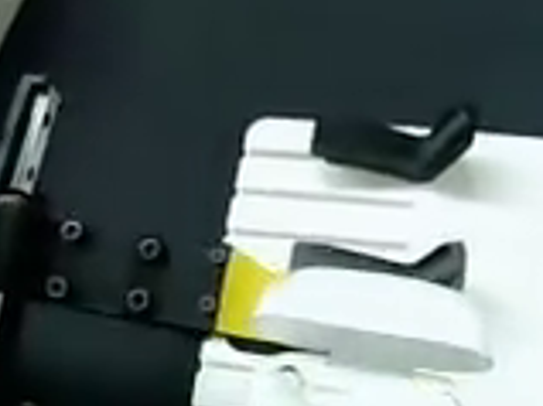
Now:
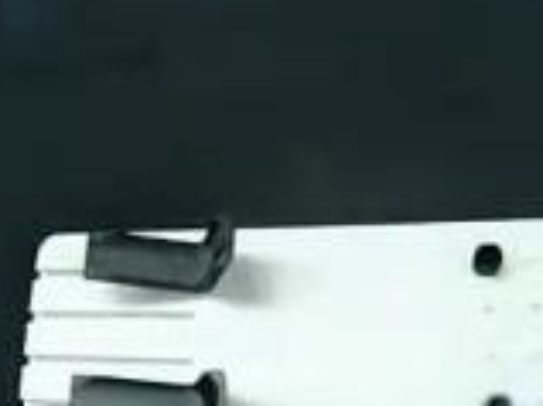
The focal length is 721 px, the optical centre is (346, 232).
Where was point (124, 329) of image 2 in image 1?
[337, 212]
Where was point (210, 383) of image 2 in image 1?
[450, 253]
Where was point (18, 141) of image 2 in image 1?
[221, 33]
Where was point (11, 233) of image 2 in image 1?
[213, 116]
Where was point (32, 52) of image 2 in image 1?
out of view
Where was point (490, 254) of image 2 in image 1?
out of view
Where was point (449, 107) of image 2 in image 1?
out of view
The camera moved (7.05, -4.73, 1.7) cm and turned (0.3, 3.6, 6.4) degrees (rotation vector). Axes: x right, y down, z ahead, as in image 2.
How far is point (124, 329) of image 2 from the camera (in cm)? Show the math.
Match in image 1: (337, 212)
Lens distortion: too large to triangulate
Estimated depth ≈ 29.6 cm
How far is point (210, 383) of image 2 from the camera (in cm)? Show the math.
Match in image 1: (450, 253)
Lens distortion: small
With the camera's turn undone = (450, 253) rotated by (-0.3, -3.6, -6.4) degrees = (406, 247)
Parallax in x = 406 − 210 = 196 px
Pixels from centre = 406 − 346 = 60 px
Depth = (focal length × move right − pixels from centre × move ahead) ÷ parallax = (721 × 7.05 − 60 × 1.7) ÷ 196 = (5083.05 − 102) ÷ 196 = 4981.05 ÷ 196 = 25.4 cm
